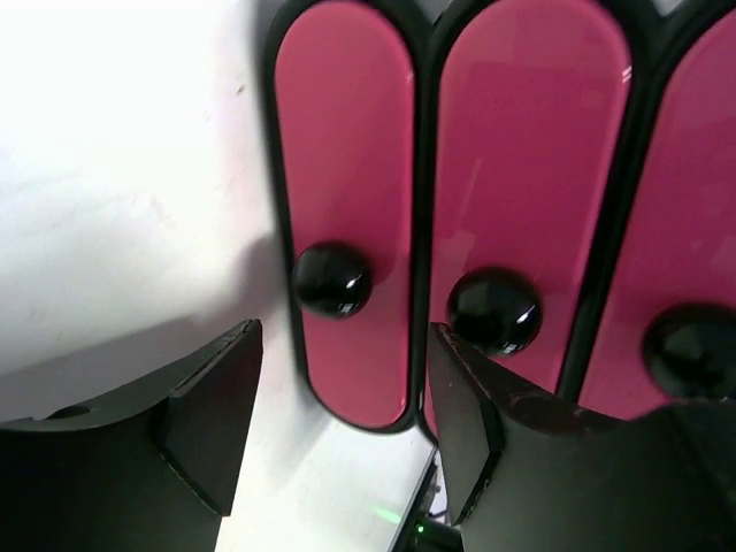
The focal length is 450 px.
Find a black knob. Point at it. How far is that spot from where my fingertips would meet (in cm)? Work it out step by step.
Where the fingertips would meet: at (343, 331), depth ≈ 14.9 cm
Black knob: at (495, 307), depth ≈ 14.3 cm
Ahead = object depth − fingertip depth = 14.3 − 14.9 = -0.6 cm
Right of the fingertips ≈ 4.8 cm
Down from the fingertips ≈ -0.8 cm
Total distance = √(ahead² + right² + down²) = √((-0.6)² + 4.8² + (-0.8)²) = 4.9 cm
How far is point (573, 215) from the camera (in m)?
0.131
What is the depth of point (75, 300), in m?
0.114
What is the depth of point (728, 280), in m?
0.123
